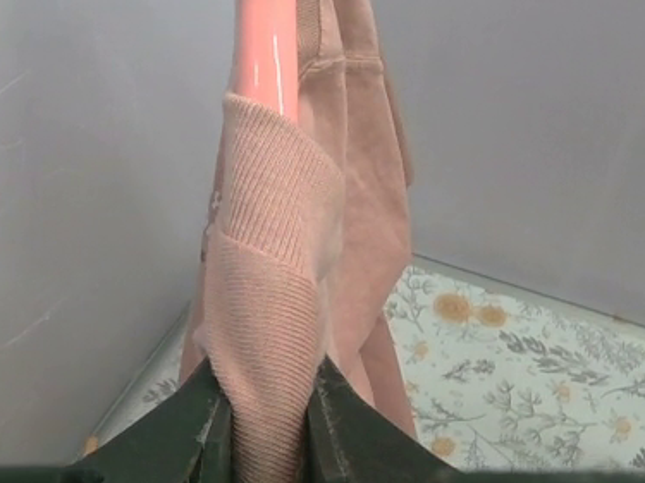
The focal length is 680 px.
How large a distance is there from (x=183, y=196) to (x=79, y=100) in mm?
196

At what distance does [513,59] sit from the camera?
0.600m

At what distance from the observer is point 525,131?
640 millimetres

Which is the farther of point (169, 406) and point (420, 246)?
point (420, 246)

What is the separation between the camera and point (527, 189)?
2.229 ft

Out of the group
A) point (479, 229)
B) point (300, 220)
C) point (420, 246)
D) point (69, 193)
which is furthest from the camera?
point (420, 246)

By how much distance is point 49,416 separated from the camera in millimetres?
586

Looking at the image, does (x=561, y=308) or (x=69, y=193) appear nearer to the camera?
(x=69, y=193)

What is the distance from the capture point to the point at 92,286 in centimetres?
59.2

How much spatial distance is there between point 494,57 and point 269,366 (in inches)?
21.86

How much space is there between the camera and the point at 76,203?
0.541 metres

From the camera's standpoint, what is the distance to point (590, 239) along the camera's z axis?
0.686 meters

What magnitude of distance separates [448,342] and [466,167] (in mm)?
178

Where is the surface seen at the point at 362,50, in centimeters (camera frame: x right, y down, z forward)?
(1.1, -5.4, 19.6)

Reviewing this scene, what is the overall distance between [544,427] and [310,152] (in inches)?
22.65

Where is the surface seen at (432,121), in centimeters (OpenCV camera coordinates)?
(10.6, -11.7, 67.3)

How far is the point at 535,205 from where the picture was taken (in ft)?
2.257

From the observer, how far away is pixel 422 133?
687mm

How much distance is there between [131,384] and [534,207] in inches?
17.63

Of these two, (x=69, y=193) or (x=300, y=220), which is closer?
(x=300, y=220)

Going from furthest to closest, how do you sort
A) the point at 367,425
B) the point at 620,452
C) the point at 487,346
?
the point at 487,346 → the point at 620,452 → the point at 367,425

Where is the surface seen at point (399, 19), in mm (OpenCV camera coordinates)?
(68, -198, 619)

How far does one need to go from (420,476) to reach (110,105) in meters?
0.523
